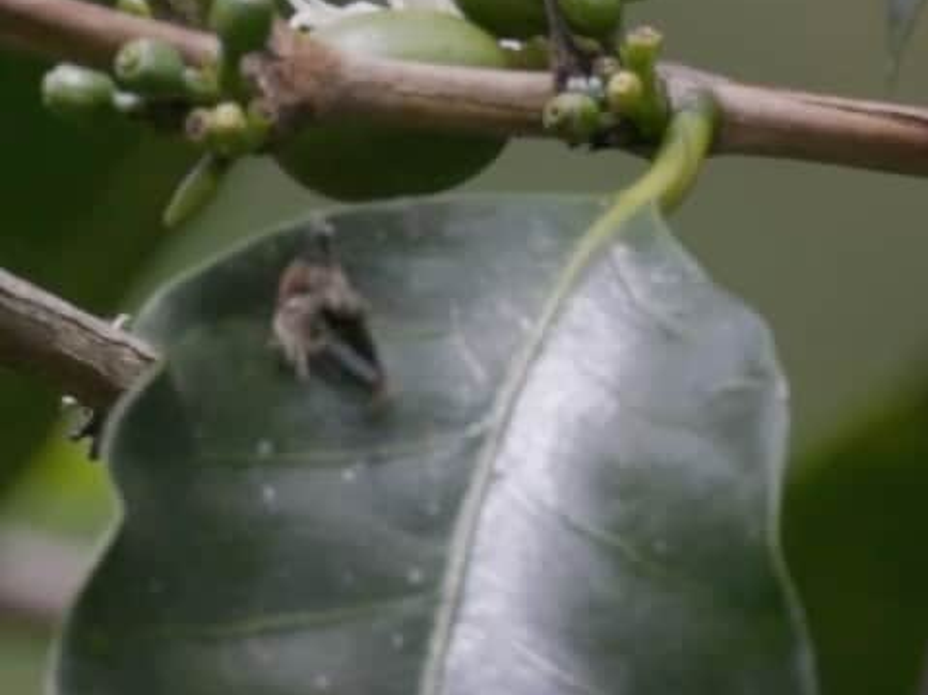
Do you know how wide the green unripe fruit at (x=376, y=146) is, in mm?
12 millimeters
